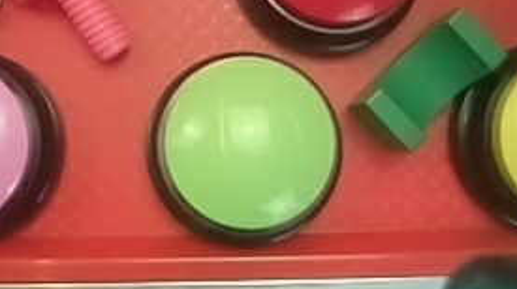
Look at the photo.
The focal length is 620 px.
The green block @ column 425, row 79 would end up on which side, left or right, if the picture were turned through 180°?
Left
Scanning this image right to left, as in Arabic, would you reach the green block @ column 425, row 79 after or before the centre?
Before
